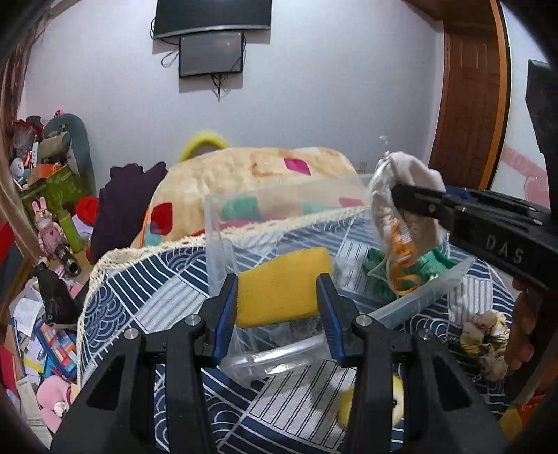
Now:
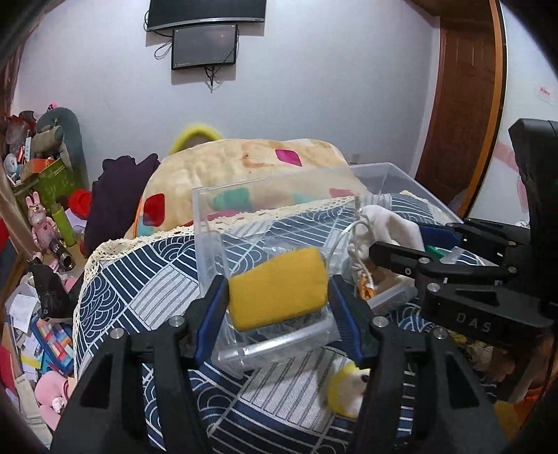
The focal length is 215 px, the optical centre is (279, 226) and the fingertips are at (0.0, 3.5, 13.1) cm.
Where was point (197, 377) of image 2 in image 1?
[205, 391]
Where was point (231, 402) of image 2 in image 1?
[239, 417]
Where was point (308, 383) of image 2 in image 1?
[319, 399]
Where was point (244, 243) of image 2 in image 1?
[254, 255]
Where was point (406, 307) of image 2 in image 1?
[417, 318]
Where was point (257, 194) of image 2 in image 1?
[265, 202]
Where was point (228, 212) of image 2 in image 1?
[237, 222]
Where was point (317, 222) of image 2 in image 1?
[328, 233]
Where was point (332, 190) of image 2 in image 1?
[342, 199]
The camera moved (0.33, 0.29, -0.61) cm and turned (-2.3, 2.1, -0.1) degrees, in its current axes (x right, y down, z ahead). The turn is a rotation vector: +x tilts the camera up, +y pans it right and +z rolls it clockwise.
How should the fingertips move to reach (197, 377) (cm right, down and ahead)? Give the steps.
Same point in image 1: (205, 391)
Lens distortion: too large to triangulate
Depth ≈ 13.3 cm
Right of the camera ≈ -6.6 cm
Down from the camera ≈ 12.2 cm
From the fingertips = (right, down, depth) - fingertips = (-6.6, 12.2, 13.3) - (0.0, 3.5, 13.1) = (-6.6, 8.7, 0.2) cm
Between the fingers? no
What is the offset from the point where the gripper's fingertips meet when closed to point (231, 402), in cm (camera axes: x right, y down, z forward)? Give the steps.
Same point in image 1: (239, 417)
Lens distortion: too large to triangulate
Depth ≈ 12.1 cm
Right of the camera ≈ -3.7 cm
Down from the camera ≈ 13.5 cm
From the fingertips = (right, down, depth) - fingertips = (-3.7, 13.5, 12.1) - (0.0, 3.5, 13.1) = (-3.7, 10.0, -1.0) cm
Between the fingers? no
